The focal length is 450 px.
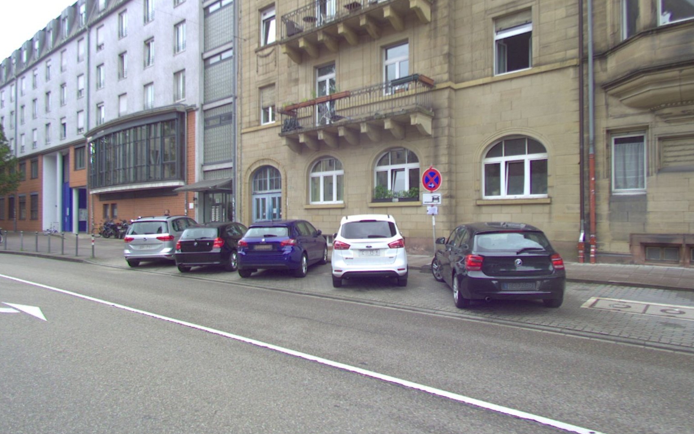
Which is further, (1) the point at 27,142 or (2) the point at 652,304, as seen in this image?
(1) the point at 27,142

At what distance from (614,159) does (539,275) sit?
703cm

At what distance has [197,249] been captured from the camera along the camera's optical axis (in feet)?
40.9

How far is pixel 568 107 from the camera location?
12743 millimetres

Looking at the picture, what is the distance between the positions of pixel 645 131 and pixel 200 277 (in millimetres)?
12250

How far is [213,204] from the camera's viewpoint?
24.1 meters

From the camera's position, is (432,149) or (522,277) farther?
(432,149)

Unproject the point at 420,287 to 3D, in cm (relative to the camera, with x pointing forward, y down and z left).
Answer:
(998, 150, -160)

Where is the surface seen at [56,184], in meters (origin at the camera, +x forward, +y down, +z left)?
(41.19, -2.88, 26.98)

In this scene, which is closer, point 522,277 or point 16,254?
point 522,277

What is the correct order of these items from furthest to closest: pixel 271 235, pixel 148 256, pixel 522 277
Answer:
pixel 148 256 > pixel 271 235 > pixel 522 277

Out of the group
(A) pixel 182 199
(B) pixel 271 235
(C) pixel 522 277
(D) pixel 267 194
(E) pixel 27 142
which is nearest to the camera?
(C) pixel 522 277

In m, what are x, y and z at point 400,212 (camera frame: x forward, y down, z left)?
(15.69, -0.15, -1.82)

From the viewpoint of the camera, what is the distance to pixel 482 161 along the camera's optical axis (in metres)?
14.4

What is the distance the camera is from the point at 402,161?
63.2 feet

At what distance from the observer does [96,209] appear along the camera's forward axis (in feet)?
107

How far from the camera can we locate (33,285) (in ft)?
35.4

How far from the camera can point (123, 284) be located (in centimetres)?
1109

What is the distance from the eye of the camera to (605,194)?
12.2 meters

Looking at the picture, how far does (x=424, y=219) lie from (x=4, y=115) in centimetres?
5282

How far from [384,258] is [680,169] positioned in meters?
7.69

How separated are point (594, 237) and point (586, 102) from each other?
355 centimetres

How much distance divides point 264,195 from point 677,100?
15.7 meters
